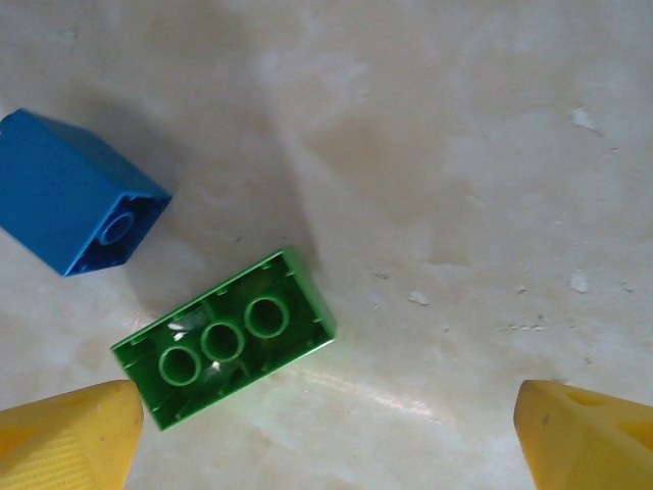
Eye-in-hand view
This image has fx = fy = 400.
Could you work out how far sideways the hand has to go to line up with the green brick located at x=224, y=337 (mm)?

34 millimeters left.

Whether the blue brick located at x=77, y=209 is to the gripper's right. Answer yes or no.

no

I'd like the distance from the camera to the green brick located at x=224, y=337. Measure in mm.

The camera is 131 millimeters from the green brick located at x=224, y=337.

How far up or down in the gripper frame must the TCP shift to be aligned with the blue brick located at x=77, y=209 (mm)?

Go 33 millimeters up.

